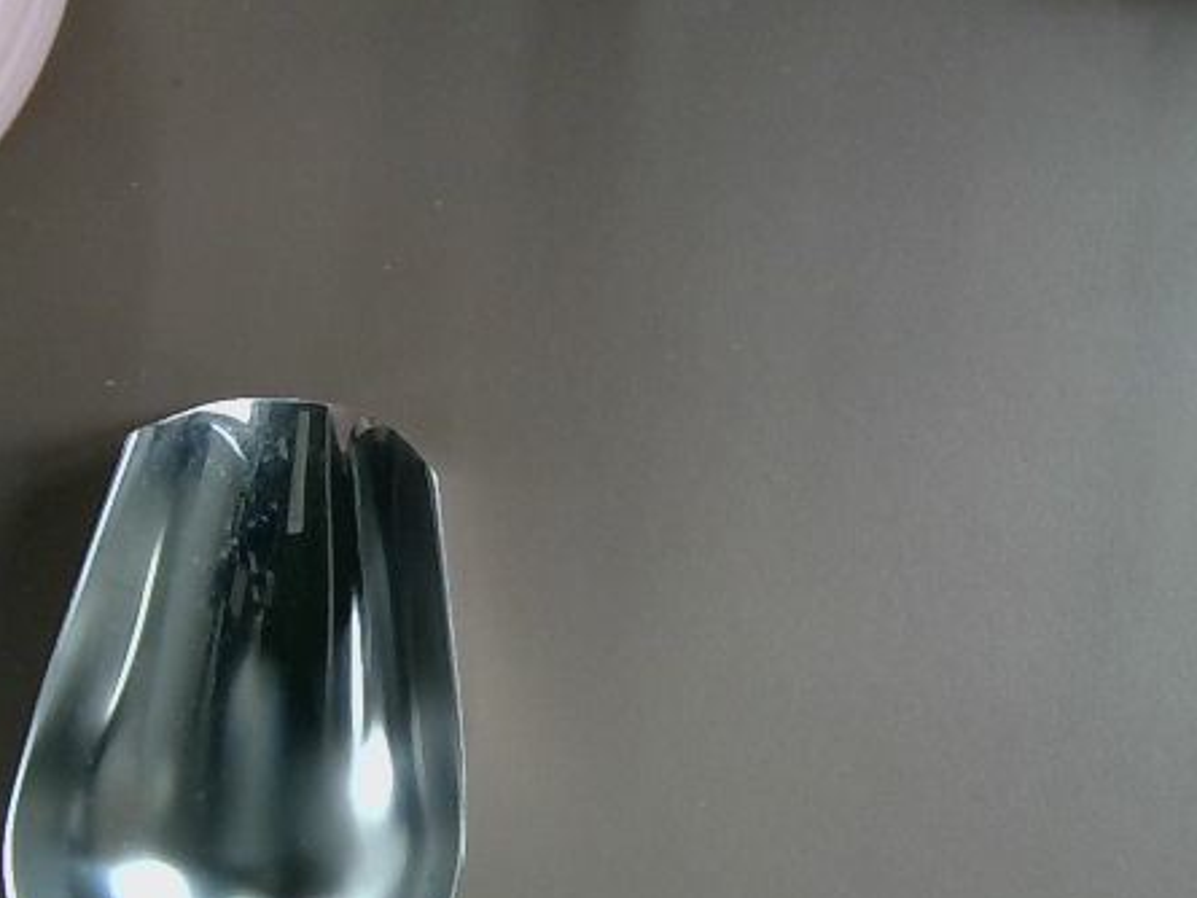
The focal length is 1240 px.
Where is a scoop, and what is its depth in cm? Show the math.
Location: (235, 832)
Edge pixels: (29, 742), (462, 850)
Size in the image = √((462 − 29)² + (850 − 742)²) = 446 px
Actual size ≈ 9.8 cm
Depth = focal length × actual size / size in the image = 1240 × 9.8 / 446 = 27.2 cm
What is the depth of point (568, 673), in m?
0.31
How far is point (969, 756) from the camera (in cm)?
32.2
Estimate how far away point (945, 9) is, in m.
0.31
